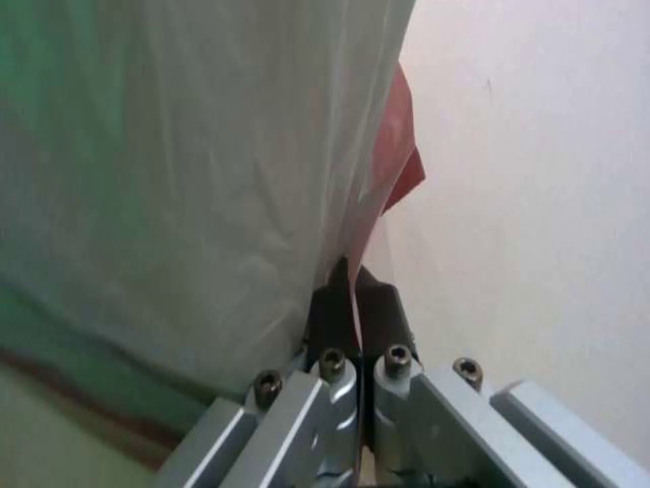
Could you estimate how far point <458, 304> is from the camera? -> 23 in.
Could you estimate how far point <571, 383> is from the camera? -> 21 in.
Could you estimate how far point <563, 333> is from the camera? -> 21 in.
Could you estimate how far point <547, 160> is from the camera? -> 21 in.
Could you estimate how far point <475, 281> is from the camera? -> 23 in.
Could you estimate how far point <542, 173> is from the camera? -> 21 in.
